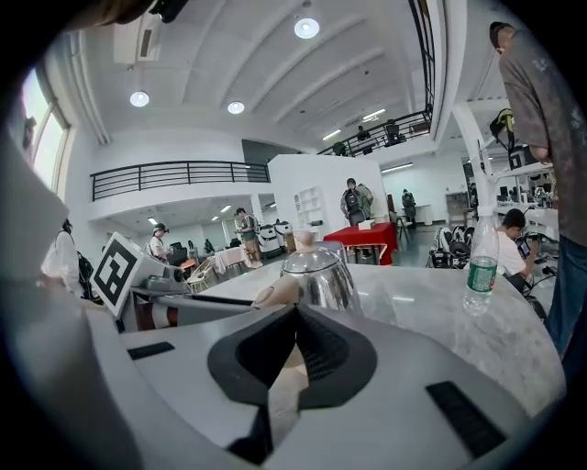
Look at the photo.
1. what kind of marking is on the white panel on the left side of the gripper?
It has a black and white square fiducial-style marker on it.
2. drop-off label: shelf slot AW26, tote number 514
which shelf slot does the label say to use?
The label says shelf slot AW26.
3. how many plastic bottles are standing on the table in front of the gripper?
There is one plastic bottle on the table.
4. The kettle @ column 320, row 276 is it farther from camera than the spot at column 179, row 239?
no
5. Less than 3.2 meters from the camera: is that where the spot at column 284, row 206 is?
no
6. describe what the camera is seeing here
A gripper is at a marble-look table with a shiny metal kettle and a clear plastic bottle, in a large white room with a railed upper level and several people around.
